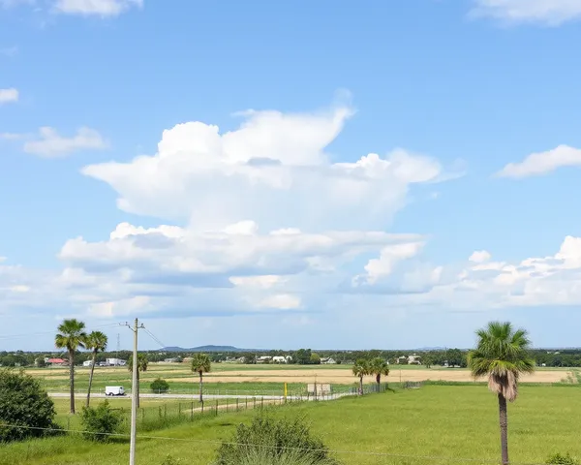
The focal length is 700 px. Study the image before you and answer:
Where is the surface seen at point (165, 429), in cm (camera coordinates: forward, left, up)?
(5900, 1064, -1672)

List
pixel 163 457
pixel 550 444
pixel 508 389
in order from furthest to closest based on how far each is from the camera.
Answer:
1. pixel 550 444
2. pixel 163 457
3. pixel 508 389

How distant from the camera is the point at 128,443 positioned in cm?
5328

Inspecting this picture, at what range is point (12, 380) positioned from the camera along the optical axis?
5309 centimetres

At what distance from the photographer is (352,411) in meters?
79.5

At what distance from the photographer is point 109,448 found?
165 feet

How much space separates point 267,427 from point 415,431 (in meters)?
32.2

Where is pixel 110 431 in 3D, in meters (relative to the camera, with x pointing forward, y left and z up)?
(54.22, 14.01, -15.52)

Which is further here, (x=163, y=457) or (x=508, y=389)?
(x=163, y=457)

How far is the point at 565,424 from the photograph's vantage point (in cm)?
6706

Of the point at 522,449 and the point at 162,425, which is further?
the point at 162,425

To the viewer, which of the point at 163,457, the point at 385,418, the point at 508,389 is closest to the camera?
the point at 508,389

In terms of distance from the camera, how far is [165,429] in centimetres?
5900

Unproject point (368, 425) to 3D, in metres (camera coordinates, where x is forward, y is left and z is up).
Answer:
(63.69, -7.14, -17.69)

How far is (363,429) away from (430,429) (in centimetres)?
588

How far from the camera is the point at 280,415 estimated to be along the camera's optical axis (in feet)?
217

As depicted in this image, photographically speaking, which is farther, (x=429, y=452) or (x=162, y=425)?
(x=162, y=425)

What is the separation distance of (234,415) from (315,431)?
12859mm

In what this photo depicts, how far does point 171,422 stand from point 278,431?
34.0m

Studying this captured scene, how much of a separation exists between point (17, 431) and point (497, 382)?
3437 cm

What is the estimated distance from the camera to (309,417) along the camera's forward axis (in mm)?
69188

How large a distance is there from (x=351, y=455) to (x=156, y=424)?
21.3 metres

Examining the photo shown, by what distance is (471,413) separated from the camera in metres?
78.8
